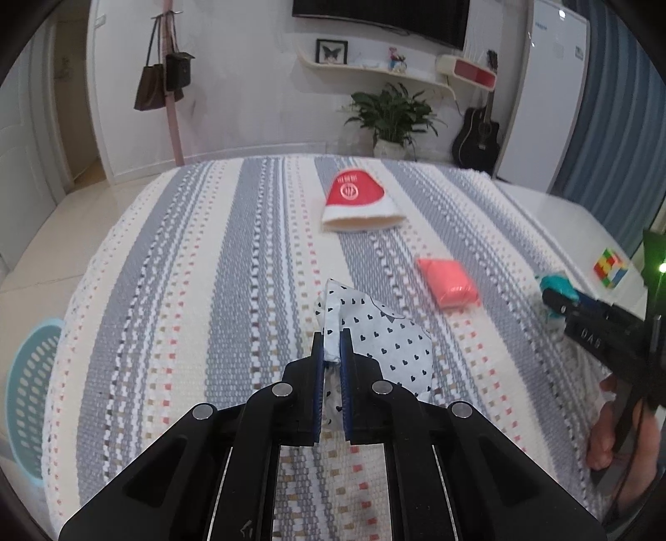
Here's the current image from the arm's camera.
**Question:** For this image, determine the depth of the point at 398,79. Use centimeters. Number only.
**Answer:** 119.8

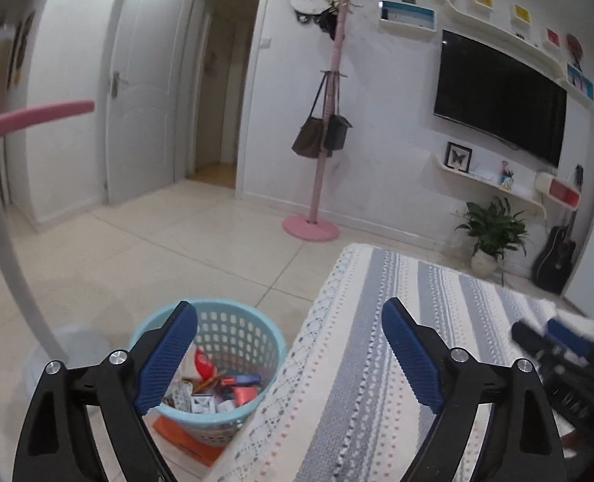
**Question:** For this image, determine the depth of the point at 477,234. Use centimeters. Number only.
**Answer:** 131.9

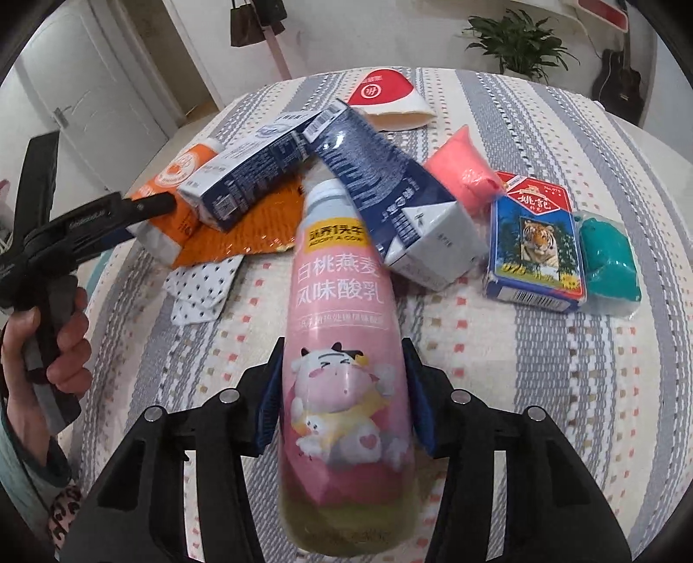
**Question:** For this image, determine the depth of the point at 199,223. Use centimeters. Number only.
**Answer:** 19.9

